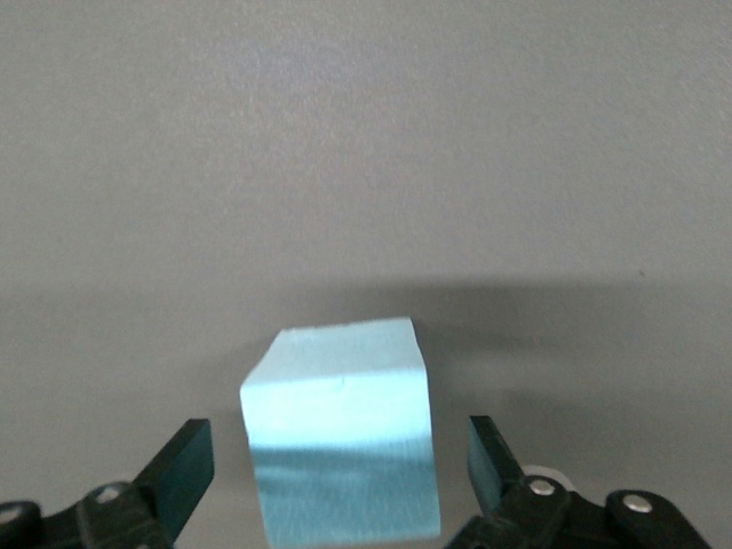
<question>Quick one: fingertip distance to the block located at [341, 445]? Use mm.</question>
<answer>approx. 30 millimeters</answer>
